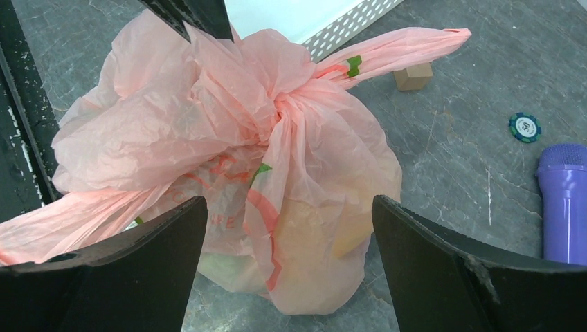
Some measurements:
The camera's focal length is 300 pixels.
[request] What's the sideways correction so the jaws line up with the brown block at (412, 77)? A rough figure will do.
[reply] Right by 138 mm.
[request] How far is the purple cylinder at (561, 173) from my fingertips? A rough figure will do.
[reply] 326 mm.
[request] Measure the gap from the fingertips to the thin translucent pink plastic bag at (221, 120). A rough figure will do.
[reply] 51 mm.
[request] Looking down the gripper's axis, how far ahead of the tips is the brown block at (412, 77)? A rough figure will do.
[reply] 212 mm.
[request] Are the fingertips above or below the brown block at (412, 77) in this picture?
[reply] Below.
